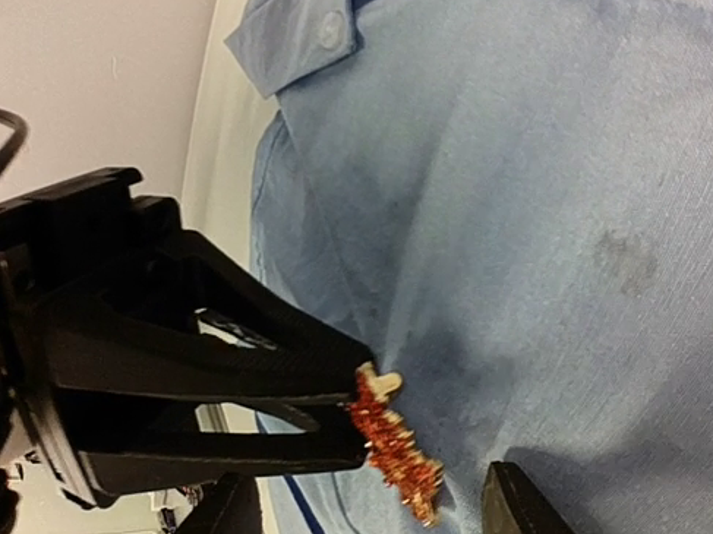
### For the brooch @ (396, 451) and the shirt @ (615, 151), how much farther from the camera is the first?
3.9 cm

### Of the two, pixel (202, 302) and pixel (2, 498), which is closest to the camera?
pixel (2, 498)

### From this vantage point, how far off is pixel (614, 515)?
7.1 cm

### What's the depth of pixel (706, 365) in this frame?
6.0 cm

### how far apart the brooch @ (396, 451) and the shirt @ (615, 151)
8.0 cm

